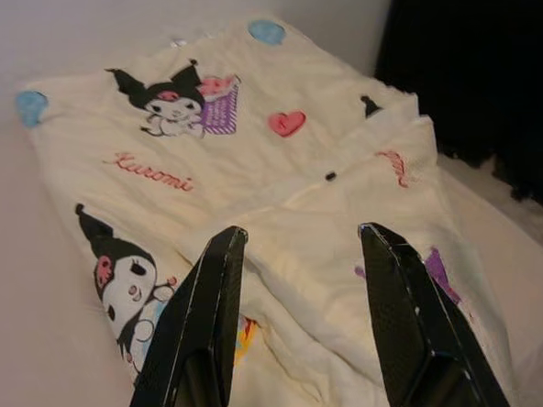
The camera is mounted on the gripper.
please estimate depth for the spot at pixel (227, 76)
Around 80.2 centimeters
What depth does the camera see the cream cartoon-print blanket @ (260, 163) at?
Around 65.2 centimeters
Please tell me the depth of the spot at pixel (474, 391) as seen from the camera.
Around 6.2 centimeters
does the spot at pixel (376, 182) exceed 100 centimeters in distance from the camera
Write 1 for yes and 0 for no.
0
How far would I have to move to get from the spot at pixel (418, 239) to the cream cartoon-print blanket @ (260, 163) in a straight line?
Around 29.0 centimeters
